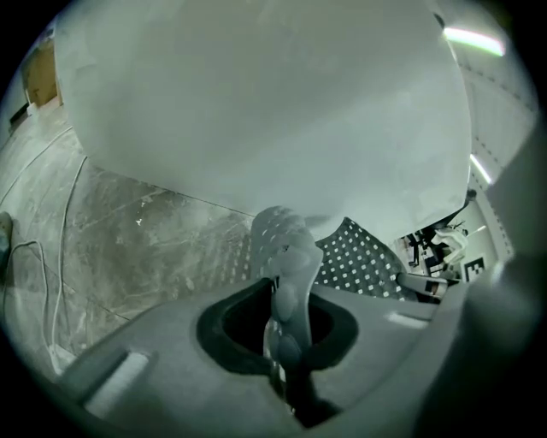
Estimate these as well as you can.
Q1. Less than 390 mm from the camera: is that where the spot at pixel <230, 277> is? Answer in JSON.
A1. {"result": true}

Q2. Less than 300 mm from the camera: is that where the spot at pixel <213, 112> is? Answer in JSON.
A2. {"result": true}

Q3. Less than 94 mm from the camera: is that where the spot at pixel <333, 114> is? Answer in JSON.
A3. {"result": false}

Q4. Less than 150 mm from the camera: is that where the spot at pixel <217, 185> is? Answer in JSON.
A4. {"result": false}

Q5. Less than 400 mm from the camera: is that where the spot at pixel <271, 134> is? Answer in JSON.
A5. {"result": true}

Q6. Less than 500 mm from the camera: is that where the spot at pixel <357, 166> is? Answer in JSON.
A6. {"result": true}

